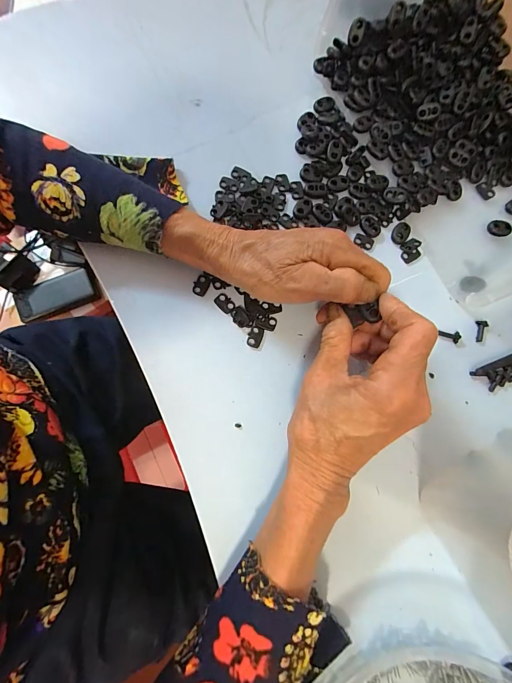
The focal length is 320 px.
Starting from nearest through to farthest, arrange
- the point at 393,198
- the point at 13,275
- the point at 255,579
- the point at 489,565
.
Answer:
the point at 255,579 → the point at 489,565 → the point at 393,198 → the point at 13,275

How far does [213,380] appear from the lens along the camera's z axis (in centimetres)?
27.0

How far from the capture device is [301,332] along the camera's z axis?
0.926 feet

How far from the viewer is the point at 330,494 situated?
0.654ft

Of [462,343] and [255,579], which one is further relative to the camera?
[462,343]

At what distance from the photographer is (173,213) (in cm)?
23.8

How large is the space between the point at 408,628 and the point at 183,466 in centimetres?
20.1

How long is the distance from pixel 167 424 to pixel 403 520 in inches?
7.85

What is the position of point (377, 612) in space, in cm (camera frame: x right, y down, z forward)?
(8.9, 19.8, 23.4)

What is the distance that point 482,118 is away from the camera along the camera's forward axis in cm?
30.9

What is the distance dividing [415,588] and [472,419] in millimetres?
138

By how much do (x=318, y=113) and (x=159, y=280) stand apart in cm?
22.7

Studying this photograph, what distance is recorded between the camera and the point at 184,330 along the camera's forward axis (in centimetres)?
27.8

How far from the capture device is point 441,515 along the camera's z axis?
0.25m

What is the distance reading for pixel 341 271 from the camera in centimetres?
20.8

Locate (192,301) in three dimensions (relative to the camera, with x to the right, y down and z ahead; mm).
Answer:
(-56, -35, 284)

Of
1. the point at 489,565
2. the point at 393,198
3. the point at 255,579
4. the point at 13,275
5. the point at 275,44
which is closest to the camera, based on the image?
the point at 255,579

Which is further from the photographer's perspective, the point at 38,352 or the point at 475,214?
the point at 38,352

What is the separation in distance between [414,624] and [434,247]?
0.31 meters

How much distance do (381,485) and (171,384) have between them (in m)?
0.19

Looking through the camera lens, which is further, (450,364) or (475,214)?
(475,214)

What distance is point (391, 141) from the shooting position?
0.31 m

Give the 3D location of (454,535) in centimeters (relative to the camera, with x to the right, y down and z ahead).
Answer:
(15.2, 14.8, 24.5)
